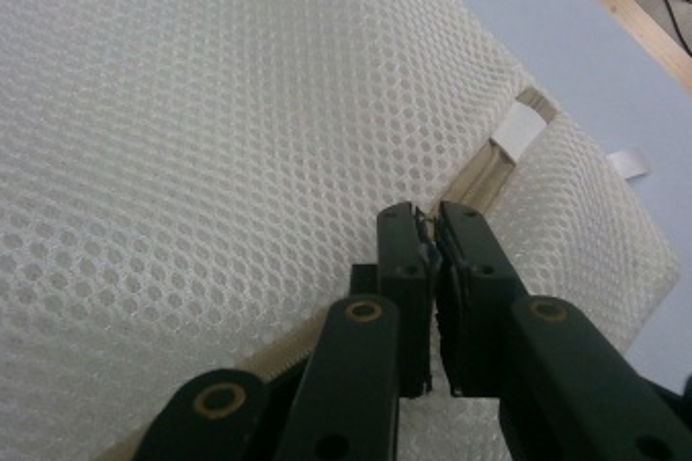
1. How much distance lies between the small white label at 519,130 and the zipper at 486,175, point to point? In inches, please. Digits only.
1.1
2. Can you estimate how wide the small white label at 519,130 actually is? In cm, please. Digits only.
1.2
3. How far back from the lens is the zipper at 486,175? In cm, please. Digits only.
13.3
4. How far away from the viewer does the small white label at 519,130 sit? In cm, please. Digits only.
14.9
